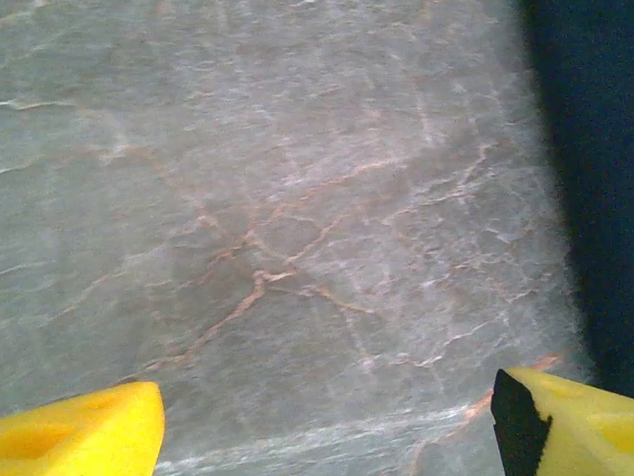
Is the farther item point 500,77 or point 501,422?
point 500,77

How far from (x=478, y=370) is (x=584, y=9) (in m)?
0.164

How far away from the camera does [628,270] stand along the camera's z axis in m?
0.195

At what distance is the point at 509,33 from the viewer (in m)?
0.184

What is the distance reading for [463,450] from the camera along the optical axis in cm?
18.2

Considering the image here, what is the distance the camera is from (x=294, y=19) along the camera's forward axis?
0.534ft

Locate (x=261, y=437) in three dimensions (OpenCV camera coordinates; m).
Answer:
(-0.020, 0.073, 0.163)

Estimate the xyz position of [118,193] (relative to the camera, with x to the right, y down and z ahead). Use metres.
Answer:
(-0.068, -0.015, 0.150)

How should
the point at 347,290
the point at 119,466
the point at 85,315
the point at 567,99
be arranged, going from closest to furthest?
the point at 119,466, the point at 85,315, the point at 347,290, the point at 567,99

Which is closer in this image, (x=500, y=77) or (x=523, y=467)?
(x=523, y=467)

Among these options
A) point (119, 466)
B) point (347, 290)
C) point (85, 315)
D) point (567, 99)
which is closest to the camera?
point (119, 466)

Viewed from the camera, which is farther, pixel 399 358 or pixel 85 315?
pixel 399 358

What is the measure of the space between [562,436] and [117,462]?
0.241ft

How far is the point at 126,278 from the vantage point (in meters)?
0.151

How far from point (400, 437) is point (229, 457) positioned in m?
0.067

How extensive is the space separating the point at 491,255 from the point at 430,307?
1.36 inches

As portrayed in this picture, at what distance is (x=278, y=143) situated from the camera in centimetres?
16.2

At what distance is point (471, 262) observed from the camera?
18.1 centimetres

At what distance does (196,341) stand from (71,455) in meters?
0.093

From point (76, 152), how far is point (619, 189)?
0.221 metres

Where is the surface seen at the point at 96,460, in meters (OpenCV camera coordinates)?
(-0.035, 0.035, 0.070)

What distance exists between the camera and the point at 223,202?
0.519 feet

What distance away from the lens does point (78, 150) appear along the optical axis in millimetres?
147
